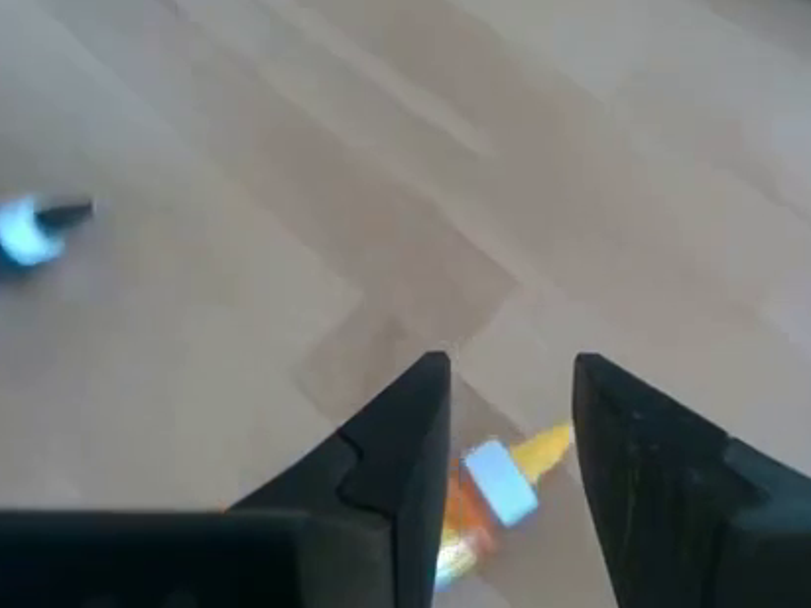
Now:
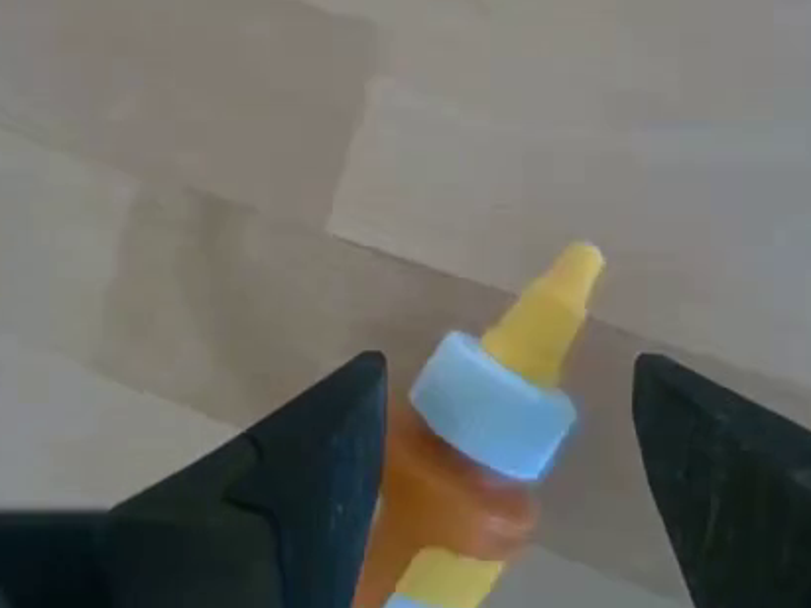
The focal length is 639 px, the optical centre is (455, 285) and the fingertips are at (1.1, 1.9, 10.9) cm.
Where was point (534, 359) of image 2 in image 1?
[527, 471]
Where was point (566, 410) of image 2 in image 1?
[533, 498]
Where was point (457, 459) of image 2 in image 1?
[478, 496]
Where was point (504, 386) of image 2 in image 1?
[513, 467]
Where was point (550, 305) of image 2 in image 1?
[542, 452]
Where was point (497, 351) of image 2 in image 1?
[515, 451]
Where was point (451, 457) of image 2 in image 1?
[476, 494]
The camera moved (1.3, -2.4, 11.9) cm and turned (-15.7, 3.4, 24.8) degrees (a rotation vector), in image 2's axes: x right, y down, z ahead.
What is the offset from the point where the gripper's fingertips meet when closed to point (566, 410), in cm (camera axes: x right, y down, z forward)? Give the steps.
In image 1: (533, 498)
Lens distortion: small
Corrected for the turn = (533, 498) rotated by (15.7, -3.4, -24.8) degrees = (535, 279)
Disparity in y = 279 - 410 = -131 px
Pixels from centre = 279 - 285 = -6 px
Depth = (focal length * move down - pixels from centre * move ahead) / disparity = (639 * (-2.4) - (-6) * 11.9) / (-131) = (-1533.6 - (-71.4)) / (-131) = -1462.2 / (-131) = 11.2 cm
Right of the camera = (x - centre x) * depth / focal length = (566 - 455) * 11.2 / 639 = 1.9 cm
Down from the camera = (y - centre y) * depth / focal length = (410 - 285) * 11.2 / 639 = 2.2 cm
From the fingertips = (right, down, depth) - fingertips = (1.9, 2.2, 11.2) - (1.1, 1.9, 10.9) = (0.8, 0.3, 0.3) cm
Is that point where the fingertips would close? yes
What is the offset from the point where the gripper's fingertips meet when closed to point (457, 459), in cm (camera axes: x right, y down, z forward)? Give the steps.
In image 1: (478, 496)
Lens distortion: small
Corrected for the turn = (478, 496) rotated by (15.7, -3.4, -24.8) degrees = (487, 299)
Disparity in y = 299 - 459 = -160 px
Pixels from centre = 299 - 285 = 14 px
Depth = (focal length * move down - pixels from centre * move ahead) / disparity = (639 * (-2.4) - 14 * 11.9) / (-160) = (-1533.6 - 166.6) / (-160) = -1700.2 / (-160) = 10.6 cm
Right of the camera = (x - centre x) * depth / focal length = (457 - 455) * 10.6 / 639 = 0.0 cm
Down from the camera = (y - centre y) * depth / focal length = (459 - 285) * 10.6 / 639 = 2.9 cm
From the fingertips = (right, down, depth) - fingertips = (0.0, 2.9, 10.6) - (1.1, 1.9, 10.9) = (-1.1, 1.0, -0.3) cm
Is that point where the fingertips would close? yes
